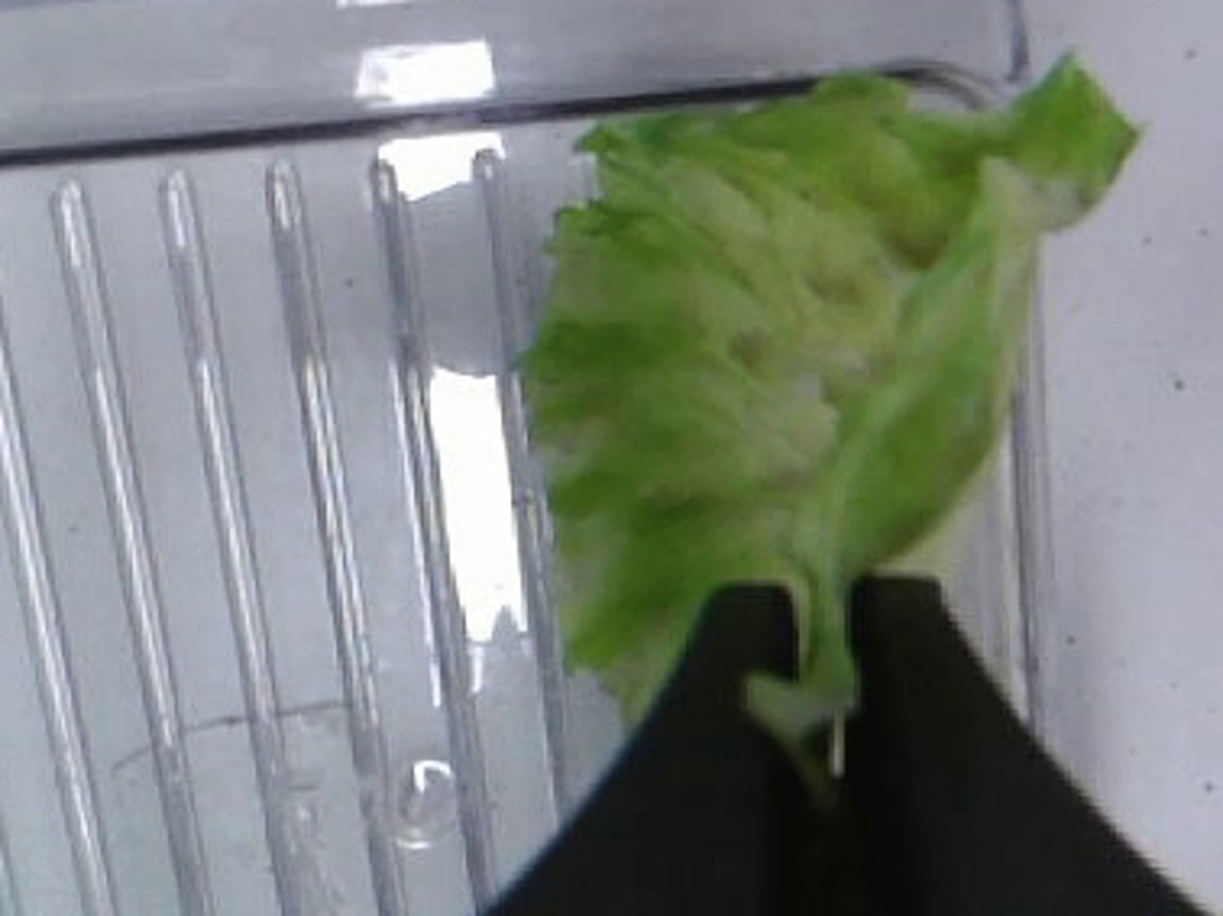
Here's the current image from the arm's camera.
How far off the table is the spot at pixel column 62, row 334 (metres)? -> Around 0.000 m
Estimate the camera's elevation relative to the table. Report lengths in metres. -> Around 0.179 m
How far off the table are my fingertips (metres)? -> Around 0.068 m
